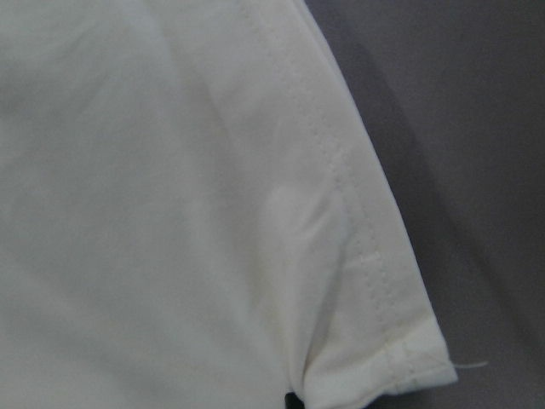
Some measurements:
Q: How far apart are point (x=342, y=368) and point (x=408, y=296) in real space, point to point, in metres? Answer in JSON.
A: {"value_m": 0.035}
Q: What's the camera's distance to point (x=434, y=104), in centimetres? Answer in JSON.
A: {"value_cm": 15.5}
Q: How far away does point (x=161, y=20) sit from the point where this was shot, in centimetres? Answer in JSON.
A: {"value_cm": 15.5}
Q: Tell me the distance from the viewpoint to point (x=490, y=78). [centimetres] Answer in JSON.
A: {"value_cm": 15.5}
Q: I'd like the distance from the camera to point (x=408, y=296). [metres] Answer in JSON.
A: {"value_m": 0.143}
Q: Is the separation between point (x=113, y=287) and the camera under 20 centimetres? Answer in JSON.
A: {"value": true}
